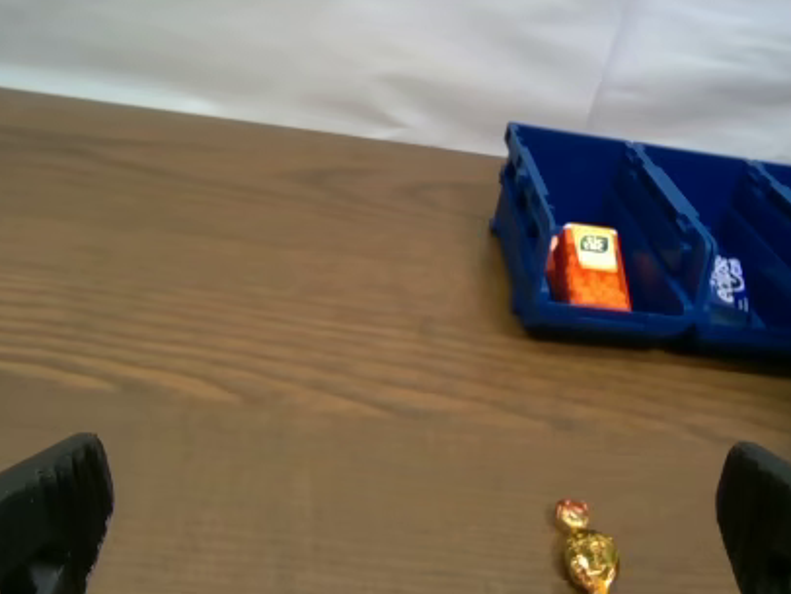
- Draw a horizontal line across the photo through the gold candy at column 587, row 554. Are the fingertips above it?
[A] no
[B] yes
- B
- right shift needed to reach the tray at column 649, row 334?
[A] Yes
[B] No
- A
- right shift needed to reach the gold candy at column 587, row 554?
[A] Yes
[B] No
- A
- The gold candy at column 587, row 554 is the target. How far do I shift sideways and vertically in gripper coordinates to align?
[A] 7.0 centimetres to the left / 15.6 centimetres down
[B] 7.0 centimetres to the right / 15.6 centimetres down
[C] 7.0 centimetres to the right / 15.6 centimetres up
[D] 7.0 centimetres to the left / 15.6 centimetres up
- B
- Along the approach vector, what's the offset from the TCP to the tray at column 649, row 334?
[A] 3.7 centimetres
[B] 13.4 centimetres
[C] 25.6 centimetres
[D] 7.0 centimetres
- C
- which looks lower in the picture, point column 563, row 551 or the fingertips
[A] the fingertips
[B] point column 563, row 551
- B
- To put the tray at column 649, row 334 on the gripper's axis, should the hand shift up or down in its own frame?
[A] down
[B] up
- A
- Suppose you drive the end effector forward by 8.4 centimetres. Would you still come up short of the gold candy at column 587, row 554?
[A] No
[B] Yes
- B
